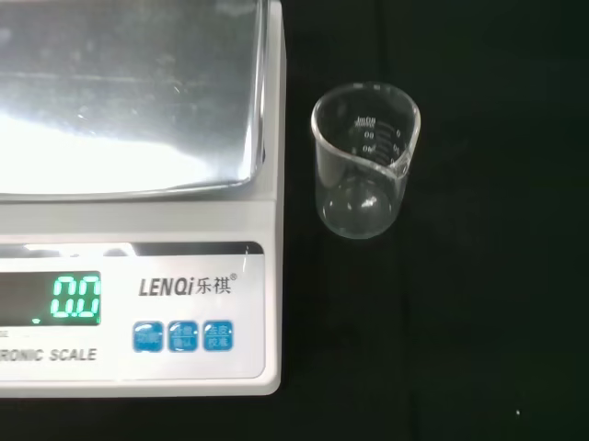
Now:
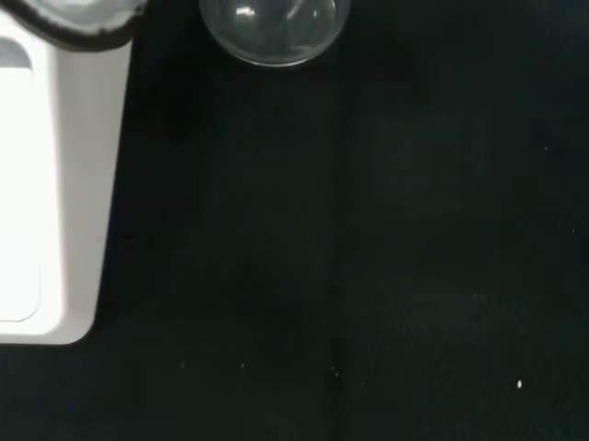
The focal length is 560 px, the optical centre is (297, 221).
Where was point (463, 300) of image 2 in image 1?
[479, 368]
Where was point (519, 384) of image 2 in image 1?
[517, 412]
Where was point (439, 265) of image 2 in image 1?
[464, 348]
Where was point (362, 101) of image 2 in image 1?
[409, 256]
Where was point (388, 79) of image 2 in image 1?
[423, 243]
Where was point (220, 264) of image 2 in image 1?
[340, 351]
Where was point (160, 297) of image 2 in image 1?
[309, 370]
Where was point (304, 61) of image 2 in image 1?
[375, 235]
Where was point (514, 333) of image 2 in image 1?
[510, 386]
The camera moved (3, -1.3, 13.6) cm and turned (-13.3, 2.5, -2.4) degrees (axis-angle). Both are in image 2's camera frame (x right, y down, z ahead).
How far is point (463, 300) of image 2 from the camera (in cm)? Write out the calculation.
In image 1: (479, 368)
Lens distortion: small
With the camera's turn undone = (479, 368) rotated by (13.3, -2.5, 2.4) degrees = (443, 240)
Shift in y = 240 - 300 = -60 px
Pixels from centre = 240 - 221 = 19 px
Depth = (focal length * move down - pixels from centre * move ahead) / shift = (560 * (-1.3) - 19 * 13.6) / (-60) = (-728 - 258.4) / (-60) = -986.4 / (-60) = 16.4 cm
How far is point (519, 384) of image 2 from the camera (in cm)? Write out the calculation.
In image 1: (517, 412)
Lens distortion: small
With the camera's turn undone = (517, 412) rotated by (13.3, -2.5, 2.4) degrees = (474, 281)
Shift in y = 281 - 384 = -103 px
Pixels from centre = 281 - 221 = 60 px
Depth = (focal length * move down - pixels from centre * move ahead) / shift = (560 * (-1.3) - 60 * 13.6) / (-103) = (-728 - 816) / (-103) = -1544 / (-103) = 15.0 cm
